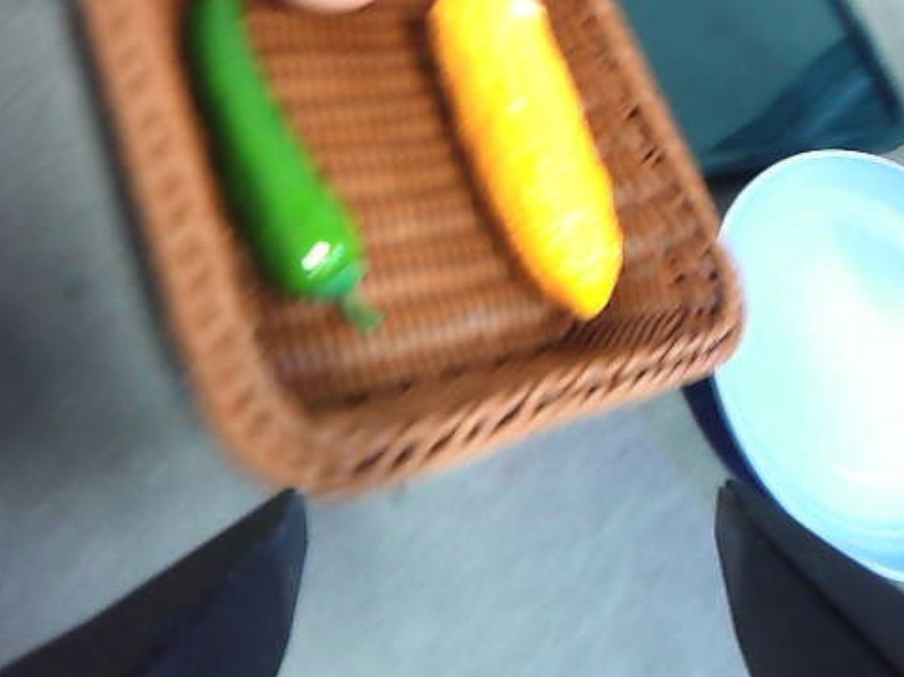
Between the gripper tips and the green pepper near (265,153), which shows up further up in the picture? the green pepper near (265,153)
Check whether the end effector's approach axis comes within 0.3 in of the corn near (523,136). no
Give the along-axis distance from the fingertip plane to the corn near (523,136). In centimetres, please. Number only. 21.4
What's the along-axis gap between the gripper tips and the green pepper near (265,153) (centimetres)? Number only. 17.7
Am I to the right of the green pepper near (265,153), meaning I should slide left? yes
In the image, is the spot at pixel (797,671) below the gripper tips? yes
